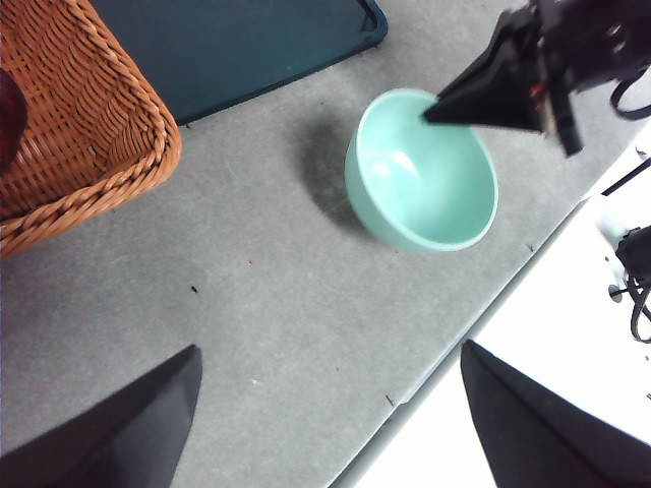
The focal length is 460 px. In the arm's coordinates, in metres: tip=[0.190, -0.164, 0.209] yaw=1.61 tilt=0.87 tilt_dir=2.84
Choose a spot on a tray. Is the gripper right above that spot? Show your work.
Tray: pixel (255, 42)
Spot straight below the gripper: (221, 419)
Error right in the image ≈ -0.003 m
Error up in the image ≈ 0.295 m
Image right, in the arm's axes = (cos(yaw), sin(yaw)) = (cos(1.61), sin(1.61)) = (-0.039, 0.999)
Image up, in the arm's axes = (-sin(yaw), cos(yaw)) = (-0.999, -0.039)
Move = error right * image right + error up * image up = -0.003 * (-0.039, 0.999) + 0.295 * (-0.999, -0.039) = (-0.295, -0.015) m
Goal = tip + move = (0.190, -0.164) + (-0.295, -0.015) = (-0.105, -0.179) m
Distance to move = sqrt((-0.295)^2 + (-0.015)^2) = 0.295 m
Lined up (within 0.02 m)? 0.295 >= 0.02, so no
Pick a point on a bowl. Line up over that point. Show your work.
Bowl: pixel (422, 173)
Spot straight below the gripper: (221, 419)
Error right in the image ≈ 0.144 m
Error up in the image ≈ 0.195 m
Image right, in the arm's axes = (cos(yaw), sin(yaw)) = (cos(1.61), sin(1.61)) = (-0.039, 0.999)
Image up, in the arm's axes = (-sin(yaw), cos(yaw)) = (-0.999, -0.039)
Move = error right * image right + error up * image up = 0.144 * (-0.039, 0.999) + 0.195 * (-0.999, -0.039) = (-0.200, 0.136) m
Goal = tip + move = (0.190, -0.164) + (-0.200, 0.136) = (-0.010, -0.028) m
Distance to move = sqrt((-0.200)^2 + 0.136^2) = 0.242 m
Lined up already (within 0.02 m)? 0.242 >= 0.02, so no
